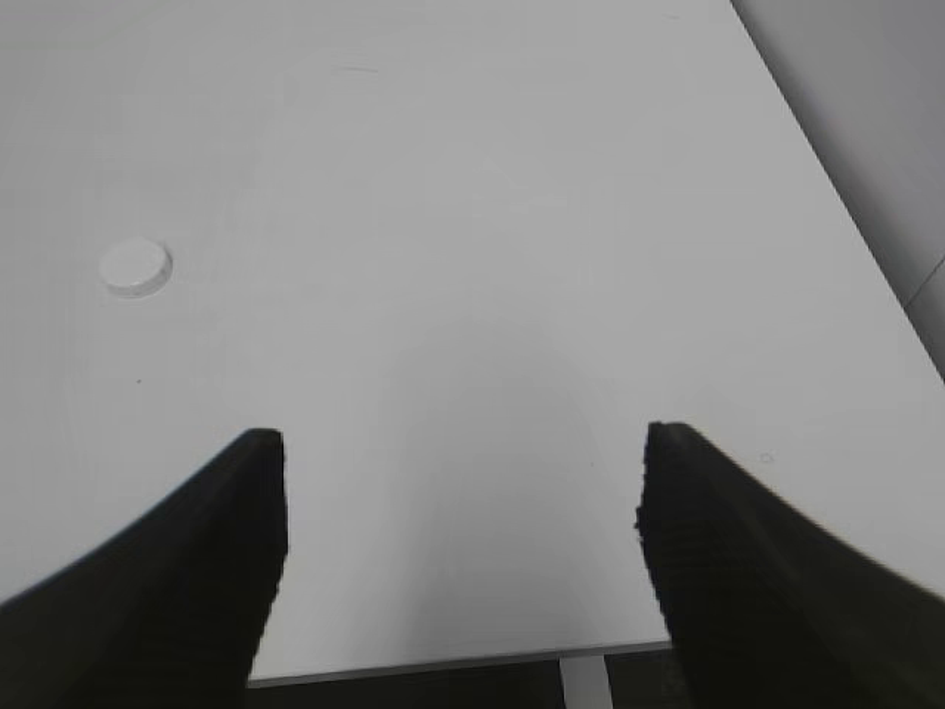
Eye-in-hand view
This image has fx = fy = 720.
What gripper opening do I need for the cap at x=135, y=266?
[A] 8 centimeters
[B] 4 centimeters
[B] 4 centimeters
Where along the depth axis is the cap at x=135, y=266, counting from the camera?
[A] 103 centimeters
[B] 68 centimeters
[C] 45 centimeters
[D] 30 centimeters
[C] 45 centimeters
